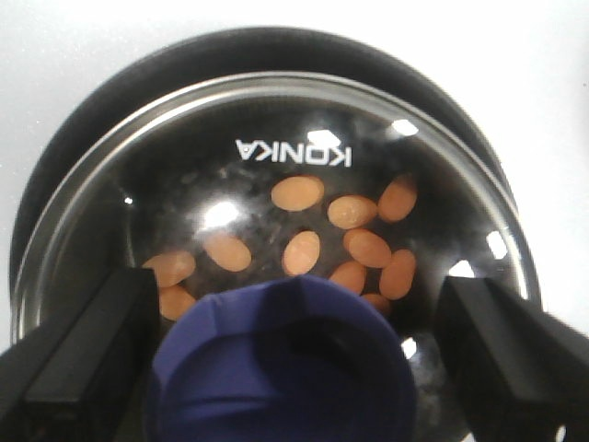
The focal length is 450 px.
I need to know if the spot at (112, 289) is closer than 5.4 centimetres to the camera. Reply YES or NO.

NO.

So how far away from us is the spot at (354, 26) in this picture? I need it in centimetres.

22.0 centimetres.

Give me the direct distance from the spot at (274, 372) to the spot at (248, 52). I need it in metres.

0.159 metres.

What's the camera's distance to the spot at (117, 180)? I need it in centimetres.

19.5 centimetres.

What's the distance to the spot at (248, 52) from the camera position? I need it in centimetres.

21.7 centimetres.

